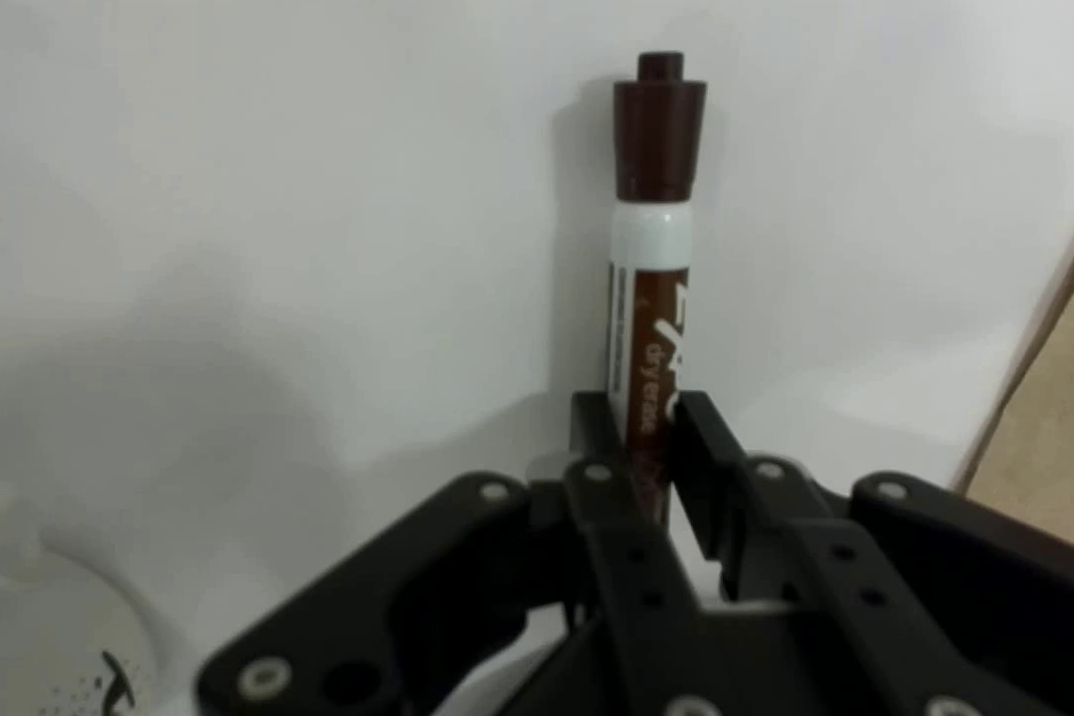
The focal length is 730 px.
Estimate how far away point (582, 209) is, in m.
0.17
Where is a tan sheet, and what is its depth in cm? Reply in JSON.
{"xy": [1054, 468], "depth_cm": 19.0}
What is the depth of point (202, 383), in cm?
18.1
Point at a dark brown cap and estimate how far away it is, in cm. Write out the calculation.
Location: (656, 100)
Endpoints: (659, 52), (659, 201)
Span in the image = 201 - 52 = 149 px
True span ≈ 2.9 cm
Depth = focal length × true span / span in the image = 730 × 2.9 / 149 = 14.2 cm
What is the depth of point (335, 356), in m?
0.18
